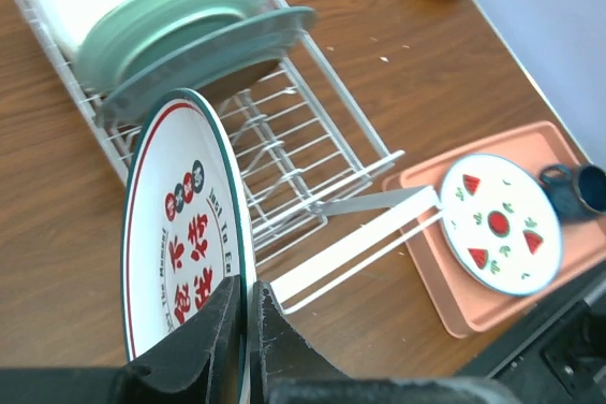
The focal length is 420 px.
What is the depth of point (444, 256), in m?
0.555
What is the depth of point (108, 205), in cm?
47.7
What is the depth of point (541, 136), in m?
0.685
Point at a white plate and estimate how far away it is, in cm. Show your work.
Location: (500, 222)
Opposite edges: (466, 156), (533, 292)
Apparent span = √((533 - 466)² + (292 - 156)²) = 152 px
Physical span ≈ 20.6 cm
Distance = focal length × physical span / apparent span = 420 × 20.6 / 152 = 56.9 cm
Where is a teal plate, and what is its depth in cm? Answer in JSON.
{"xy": [218, 66], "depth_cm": 31.6}
